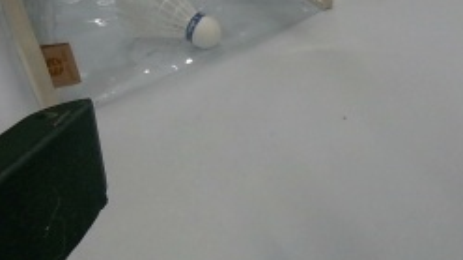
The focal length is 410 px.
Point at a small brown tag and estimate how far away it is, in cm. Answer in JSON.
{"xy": [58, 55], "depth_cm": 26.3}
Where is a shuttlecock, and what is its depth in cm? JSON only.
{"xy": [154, 10], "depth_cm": 34.8}
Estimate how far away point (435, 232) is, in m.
0.209
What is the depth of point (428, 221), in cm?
21.4
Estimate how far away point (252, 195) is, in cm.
23.4
